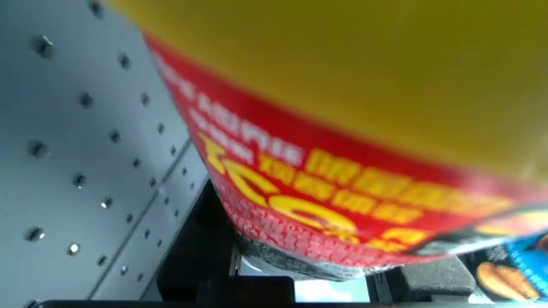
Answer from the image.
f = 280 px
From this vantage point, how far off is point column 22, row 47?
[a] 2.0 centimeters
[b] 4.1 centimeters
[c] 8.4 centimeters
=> c
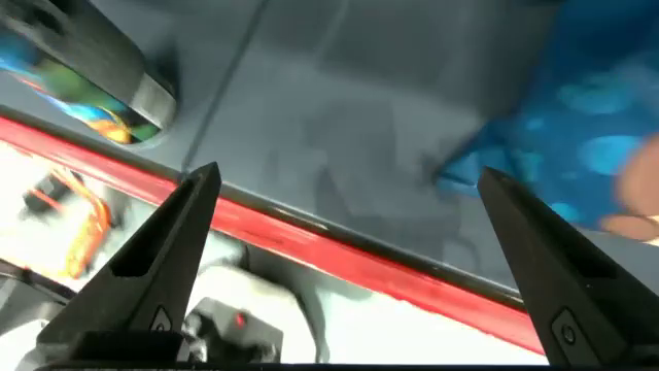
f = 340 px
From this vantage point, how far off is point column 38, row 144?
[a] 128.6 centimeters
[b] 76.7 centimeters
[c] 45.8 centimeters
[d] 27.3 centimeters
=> d
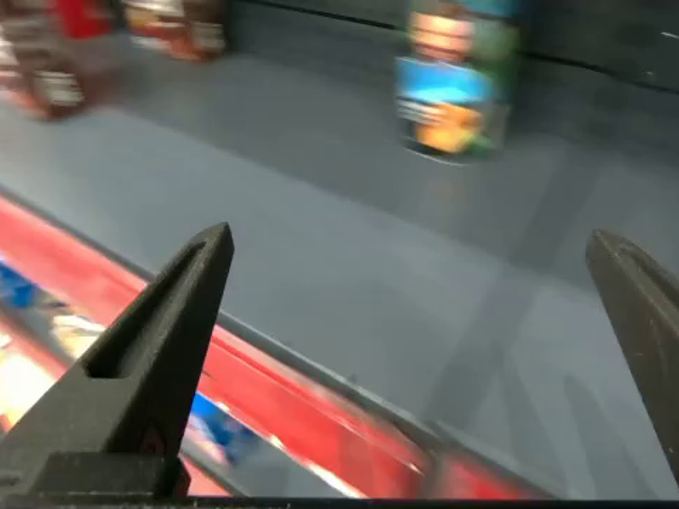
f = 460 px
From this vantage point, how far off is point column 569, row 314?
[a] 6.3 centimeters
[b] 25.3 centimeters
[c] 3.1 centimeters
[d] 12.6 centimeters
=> b
